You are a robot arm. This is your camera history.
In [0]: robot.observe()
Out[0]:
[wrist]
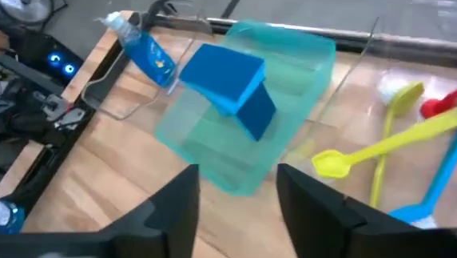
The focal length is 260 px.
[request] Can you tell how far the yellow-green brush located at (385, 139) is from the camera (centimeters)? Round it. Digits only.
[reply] 32
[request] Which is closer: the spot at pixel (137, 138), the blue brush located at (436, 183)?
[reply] blue brush located at (436, 183)
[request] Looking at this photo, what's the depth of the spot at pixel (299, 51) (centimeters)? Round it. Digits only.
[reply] 43
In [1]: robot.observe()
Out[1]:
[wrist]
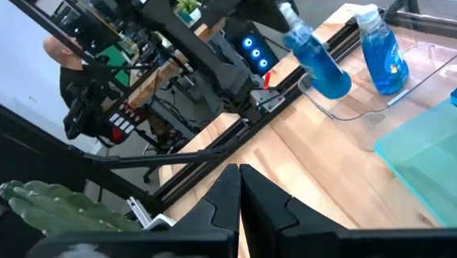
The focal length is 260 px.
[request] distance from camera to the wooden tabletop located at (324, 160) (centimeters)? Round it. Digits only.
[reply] 49
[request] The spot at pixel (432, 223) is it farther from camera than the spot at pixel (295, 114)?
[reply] no
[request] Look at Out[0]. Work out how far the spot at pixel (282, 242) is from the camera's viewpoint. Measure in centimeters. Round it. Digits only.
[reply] 34
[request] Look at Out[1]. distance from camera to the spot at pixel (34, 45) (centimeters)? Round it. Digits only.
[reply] 299
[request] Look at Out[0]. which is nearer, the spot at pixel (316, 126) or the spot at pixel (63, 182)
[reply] spot at pixel (316, 126)
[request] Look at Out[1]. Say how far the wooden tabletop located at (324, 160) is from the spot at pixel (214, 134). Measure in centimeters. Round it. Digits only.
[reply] 36
